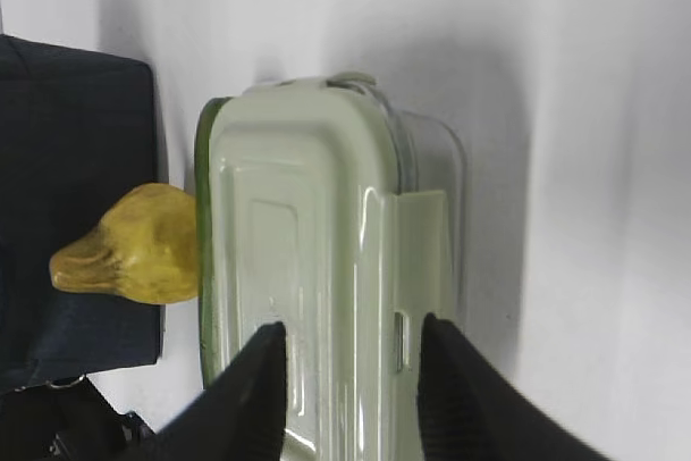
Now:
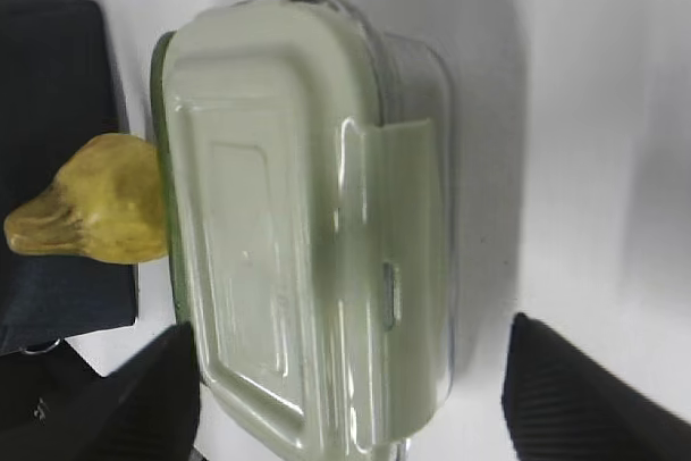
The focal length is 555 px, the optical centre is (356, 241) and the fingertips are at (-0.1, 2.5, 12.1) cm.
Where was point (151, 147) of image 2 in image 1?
[190, 197]
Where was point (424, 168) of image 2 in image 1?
[436, 231]
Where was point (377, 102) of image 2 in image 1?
[396, 174]
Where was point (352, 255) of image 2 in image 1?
[367, 305]
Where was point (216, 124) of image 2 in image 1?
[255, 184]
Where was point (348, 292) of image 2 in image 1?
[363, 338]
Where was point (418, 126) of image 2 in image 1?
[431, 195]
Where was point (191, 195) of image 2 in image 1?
[227, 244]
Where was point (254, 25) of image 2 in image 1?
[294, 104]
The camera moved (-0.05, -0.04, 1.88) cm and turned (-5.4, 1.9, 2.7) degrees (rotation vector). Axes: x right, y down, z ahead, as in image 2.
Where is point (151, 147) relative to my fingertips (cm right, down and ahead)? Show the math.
In image 1: (190, 197)
Lens distortion: small, but the point shifts too little to triangulate reliably
Estimated depth ≈ 30.4 cm
Right of the camera = (x - centre x) · depth / focal length = (151 - 356) · 30.4 / 555 = -11.2 cm
Down from the camera = (y - centre y) · depth / focal length = (147 - 241) · 30.4 / 555 = -5.1 cm
From the fingertips = (right, down, depth) - fingertips = (-11.2, -5.1, 30.4) - (-0.1, 2.5, 12.1) = (-11.1, -7.6, 18.3) cm
Between the fingers? no
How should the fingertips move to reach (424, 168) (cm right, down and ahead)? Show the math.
In image 1: (436, 231)
Lens distortion: small
Without the rotation = (436, 231) rotated by (5.4, -1.9, -2.7) degrees = (416, 175)
Disparity in x = 416 - 424 = -8 px, too small to triangulate
Estimated depth ≈ 13.8 cm
Right of the camera = (x - centre x) · depth / focal length = (424 - 356) · 13.8 / 555 = 1.7 cm
Down from the camera = (y - centre y) · depth / focal length = (168 - 241) · 13.8 / 555 = -1.8 cm
From the fingertips = (right, down, depth) - fingertips = (1.7, -1.8, 13.8) - (-0.1, 2.5, 12.1) = (1.8, -4.3, 1.7) cm
Between the fingers? no
